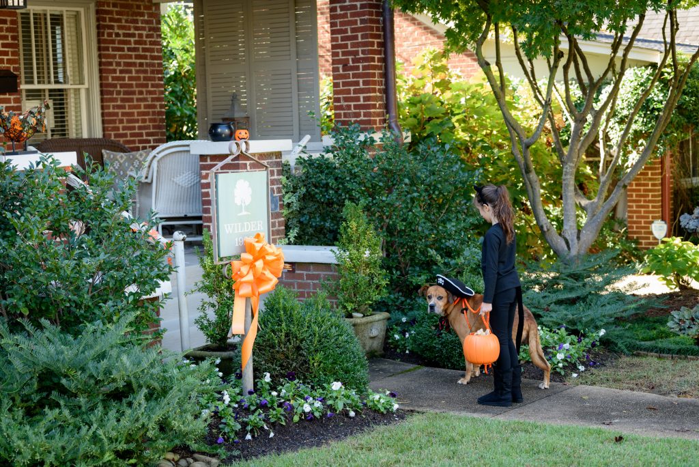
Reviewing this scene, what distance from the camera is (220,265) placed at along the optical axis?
6.58 m

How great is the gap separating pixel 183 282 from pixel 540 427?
9.14 ft

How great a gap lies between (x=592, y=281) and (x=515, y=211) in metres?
2.70

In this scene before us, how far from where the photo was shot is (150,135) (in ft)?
39.2

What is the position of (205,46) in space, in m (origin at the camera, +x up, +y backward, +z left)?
(2.64, -12.55, 2.03)

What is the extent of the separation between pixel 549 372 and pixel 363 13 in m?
4.64

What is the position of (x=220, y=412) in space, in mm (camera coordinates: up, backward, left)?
(-1041, -5168, 750)

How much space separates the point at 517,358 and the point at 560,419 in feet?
1.93

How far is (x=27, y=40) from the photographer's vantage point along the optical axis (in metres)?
11.0

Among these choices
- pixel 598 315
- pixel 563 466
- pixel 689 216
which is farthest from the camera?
pixel 689 216

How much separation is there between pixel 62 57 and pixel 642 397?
8.34 m

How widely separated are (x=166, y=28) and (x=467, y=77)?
22.6 ft

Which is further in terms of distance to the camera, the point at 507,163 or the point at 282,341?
the point at 507,163

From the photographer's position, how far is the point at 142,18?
11672 mm

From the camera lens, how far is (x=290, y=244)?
8406 millimetres

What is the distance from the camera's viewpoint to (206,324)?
6762mm

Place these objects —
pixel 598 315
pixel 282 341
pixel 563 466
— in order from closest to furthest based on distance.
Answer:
pixel 563 466 → pixel 282 341 → pixel 598 315

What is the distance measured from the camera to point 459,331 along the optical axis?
21.5ft

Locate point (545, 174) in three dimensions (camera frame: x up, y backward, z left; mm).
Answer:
(776, -11656, -2580)

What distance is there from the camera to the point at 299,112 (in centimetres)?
1191

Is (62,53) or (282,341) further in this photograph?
(62,53)

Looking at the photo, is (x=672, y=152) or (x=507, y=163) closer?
(x=507, y=163)

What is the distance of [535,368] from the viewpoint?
7.16m
